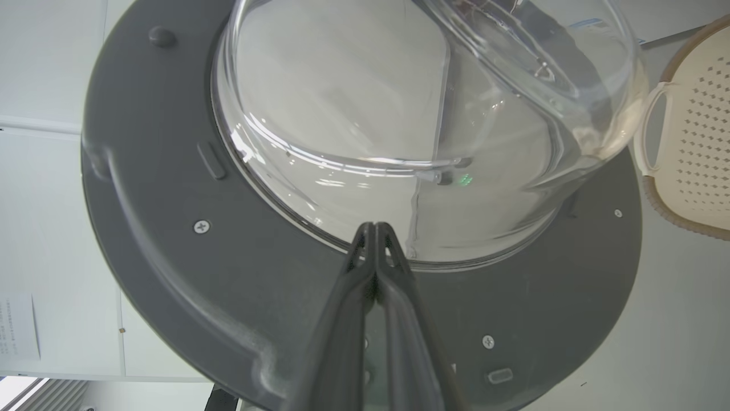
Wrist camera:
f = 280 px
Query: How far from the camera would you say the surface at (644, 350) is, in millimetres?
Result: The surface at (644, 350) appears at a camera distance of 411mm.
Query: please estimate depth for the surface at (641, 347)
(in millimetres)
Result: Relative to the camera, the surface at (641, 347) sits at a depth of 415mm.
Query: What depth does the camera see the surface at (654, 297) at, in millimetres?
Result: The z-distance from the camera to the surface at (654, 297) is 418mm.
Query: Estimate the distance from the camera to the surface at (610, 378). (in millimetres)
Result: In this image, the depth of the surface at (610, 378) is roughly 437mm.
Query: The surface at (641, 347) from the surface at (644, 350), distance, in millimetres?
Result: The 3D distance between the surface at (641, 347) and the surface at (644, 350) comes to 5mm.
